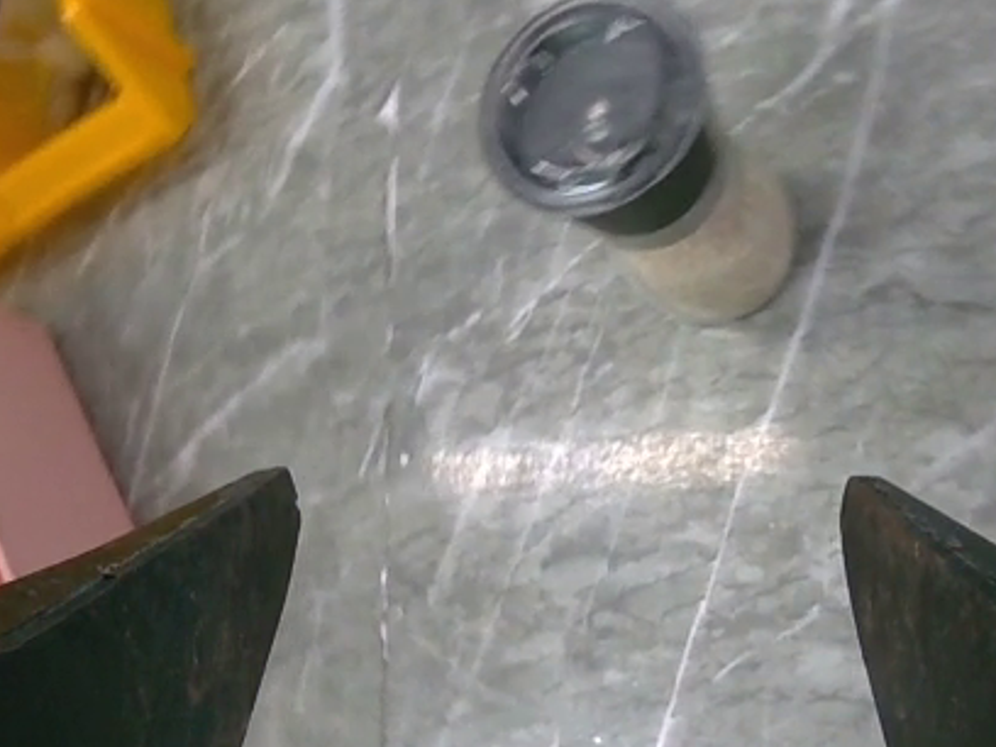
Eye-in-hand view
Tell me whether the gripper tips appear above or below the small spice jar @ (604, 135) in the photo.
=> Below
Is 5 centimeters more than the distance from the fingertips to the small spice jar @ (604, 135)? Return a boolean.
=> False
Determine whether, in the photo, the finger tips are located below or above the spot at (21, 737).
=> Above
